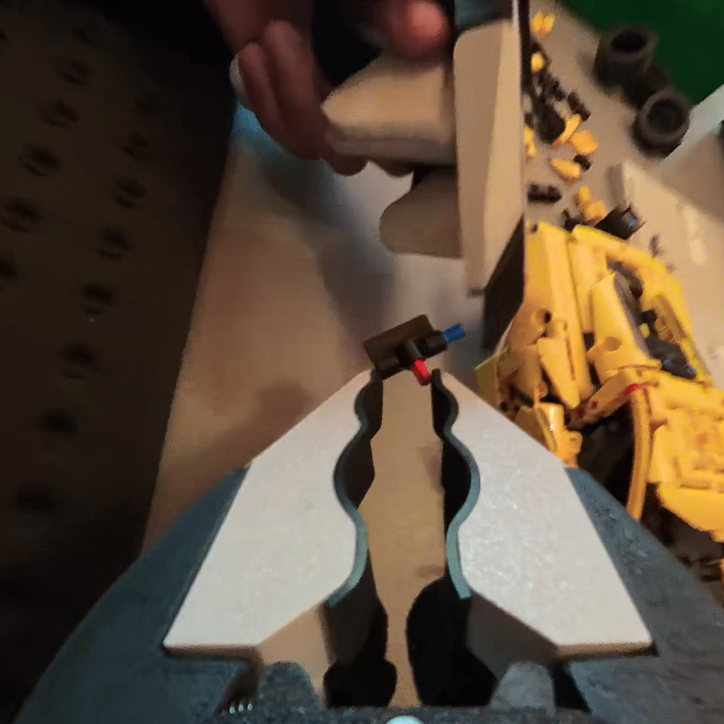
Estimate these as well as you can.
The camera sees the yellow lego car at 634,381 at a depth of 16.9 cm.
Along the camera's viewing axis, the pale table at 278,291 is 20.8 cm out.
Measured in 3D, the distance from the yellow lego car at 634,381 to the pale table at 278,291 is 14.8 cm.
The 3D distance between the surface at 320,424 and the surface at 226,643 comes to 5.4 cm.
